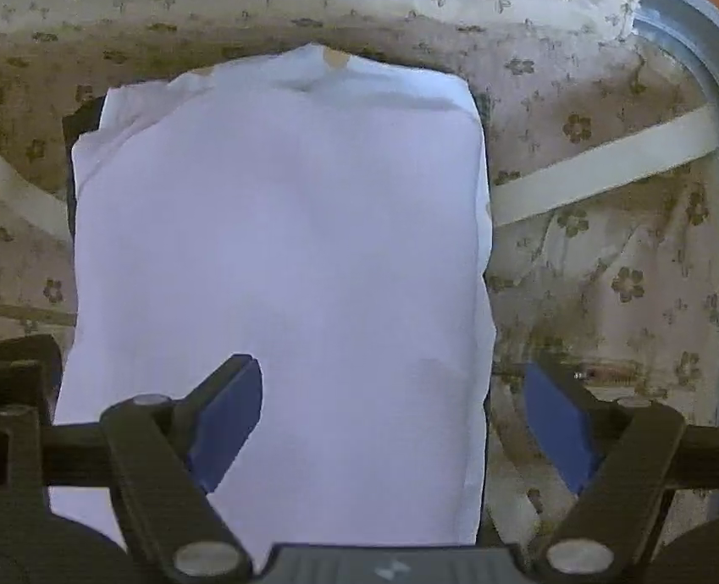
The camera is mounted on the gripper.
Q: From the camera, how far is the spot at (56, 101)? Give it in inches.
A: About 12.5 inches.
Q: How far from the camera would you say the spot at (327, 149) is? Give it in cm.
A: It's 25.2 centimeters away.
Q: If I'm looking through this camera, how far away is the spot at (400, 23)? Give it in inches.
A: About 9.4 inches from the camera.
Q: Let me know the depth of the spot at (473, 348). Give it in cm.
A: Approximately 25.8 centimeters.
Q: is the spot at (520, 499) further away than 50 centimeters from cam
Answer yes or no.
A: no
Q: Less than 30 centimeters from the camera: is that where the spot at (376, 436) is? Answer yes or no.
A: yes
